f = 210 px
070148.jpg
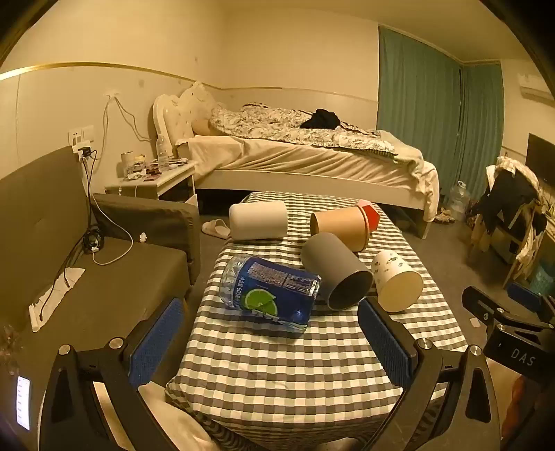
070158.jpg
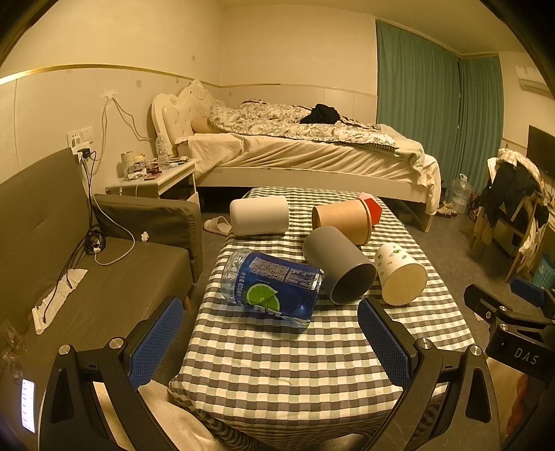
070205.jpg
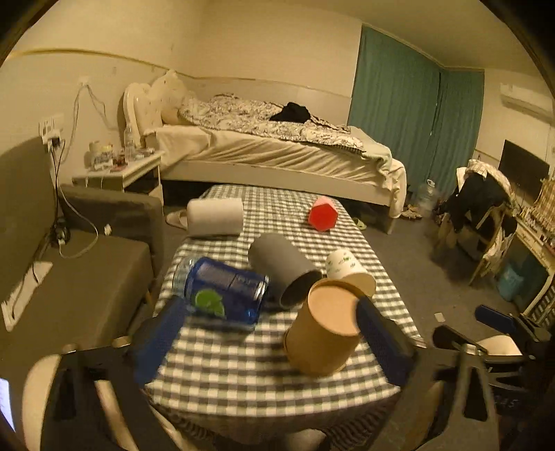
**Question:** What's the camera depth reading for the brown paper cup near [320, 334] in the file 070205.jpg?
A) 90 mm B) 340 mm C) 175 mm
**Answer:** C

